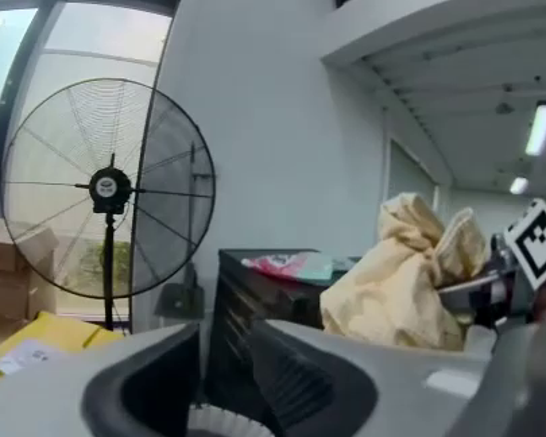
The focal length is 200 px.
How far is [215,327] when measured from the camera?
2.852 feet

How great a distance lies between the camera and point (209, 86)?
3.301ft

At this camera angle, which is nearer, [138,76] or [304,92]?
[138,76]

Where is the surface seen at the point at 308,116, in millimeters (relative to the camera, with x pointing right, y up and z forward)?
(280, 748, 1458)

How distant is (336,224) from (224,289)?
1.257 m

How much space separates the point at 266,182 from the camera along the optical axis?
1.309 m

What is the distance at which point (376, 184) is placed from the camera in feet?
7.070

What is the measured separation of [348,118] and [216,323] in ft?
6.226

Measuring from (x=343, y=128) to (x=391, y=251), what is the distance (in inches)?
67.23

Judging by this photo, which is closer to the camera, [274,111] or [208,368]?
[208,368]

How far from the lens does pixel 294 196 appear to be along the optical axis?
1463mm

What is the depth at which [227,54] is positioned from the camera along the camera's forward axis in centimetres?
103.5

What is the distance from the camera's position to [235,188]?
1184mm

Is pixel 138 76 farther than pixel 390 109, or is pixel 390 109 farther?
pixel 390 109

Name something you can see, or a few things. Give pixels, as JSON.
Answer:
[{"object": "cloth", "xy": [392, 287]}]

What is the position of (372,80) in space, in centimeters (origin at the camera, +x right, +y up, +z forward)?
(105.9, 135.9, 181.4)

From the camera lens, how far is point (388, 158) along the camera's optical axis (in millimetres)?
2252

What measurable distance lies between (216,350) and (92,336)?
567mm
